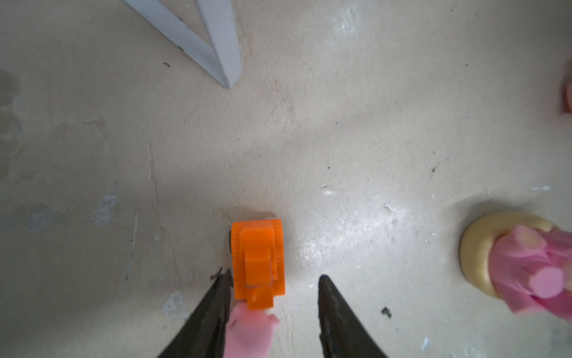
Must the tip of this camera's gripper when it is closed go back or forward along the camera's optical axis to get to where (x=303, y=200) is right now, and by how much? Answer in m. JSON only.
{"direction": "forward", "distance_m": 0.032}

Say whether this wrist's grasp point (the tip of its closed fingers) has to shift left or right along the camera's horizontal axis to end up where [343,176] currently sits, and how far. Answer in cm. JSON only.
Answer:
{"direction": "right", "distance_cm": 4.5}

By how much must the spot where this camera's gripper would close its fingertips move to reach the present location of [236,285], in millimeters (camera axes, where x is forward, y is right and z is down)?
(13, -20, 6)

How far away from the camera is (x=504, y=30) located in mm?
130

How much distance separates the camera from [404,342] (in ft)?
0.446

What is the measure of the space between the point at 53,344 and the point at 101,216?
8.0cm

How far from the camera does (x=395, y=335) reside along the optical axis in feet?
0.444

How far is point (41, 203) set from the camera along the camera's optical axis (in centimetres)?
11.7

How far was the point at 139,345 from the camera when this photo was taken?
0.124 m

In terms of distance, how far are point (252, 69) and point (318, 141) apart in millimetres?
57

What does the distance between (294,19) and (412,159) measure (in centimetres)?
11.0

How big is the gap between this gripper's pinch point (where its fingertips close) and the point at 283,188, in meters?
0.052

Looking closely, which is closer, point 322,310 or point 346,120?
point 322,310

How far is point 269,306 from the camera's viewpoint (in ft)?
0.339

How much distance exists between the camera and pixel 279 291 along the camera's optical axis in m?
0.110

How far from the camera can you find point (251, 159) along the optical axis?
0.404ft

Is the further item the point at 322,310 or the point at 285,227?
the point at 285,227

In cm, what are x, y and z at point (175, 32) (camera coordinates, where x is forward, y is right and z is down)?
(11.4, -5.6, -7.5)

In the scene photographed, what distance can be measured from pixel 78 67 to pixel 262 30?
10.7cm

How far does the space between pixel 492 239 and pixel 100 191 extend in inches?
9.26

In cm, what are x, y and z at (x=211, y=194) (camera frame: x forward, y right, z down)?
(12.3, -3.8, 1.3)

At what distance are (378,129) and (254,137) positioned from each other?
7.9cm

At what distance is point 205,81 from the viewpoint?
11.9 centimetres

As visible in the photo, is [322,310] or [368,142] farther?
[368,142]

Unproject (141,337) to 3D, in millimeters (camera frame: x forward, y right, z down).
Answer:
(124, -82, 96)
